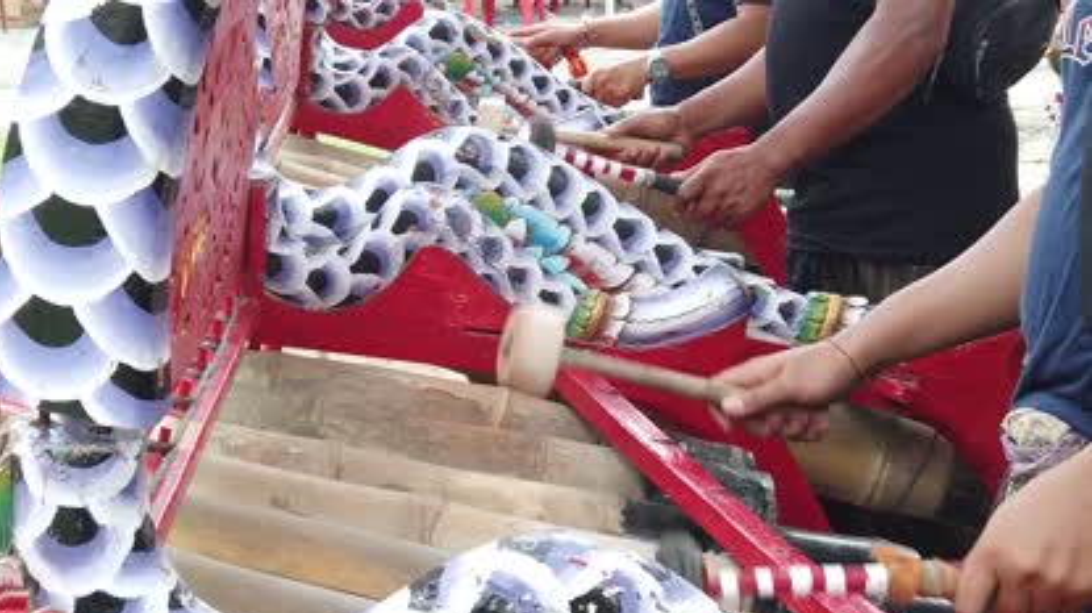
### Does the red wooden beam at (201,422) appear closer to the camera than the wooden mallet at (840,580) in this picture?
no

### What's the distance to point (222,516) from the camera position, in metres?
approx. 2.32 m

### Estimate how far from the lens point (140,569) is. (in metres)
approx. 1.81 m

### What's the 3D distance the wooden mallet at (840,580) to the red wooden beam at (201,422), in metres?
approx. 0.68 m

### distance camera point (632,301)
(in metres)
approx. 2.68 m

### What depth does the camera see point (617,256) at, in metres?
approx. 2.75 m

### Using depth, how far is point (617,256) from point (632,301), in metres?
approx. 0.09 m

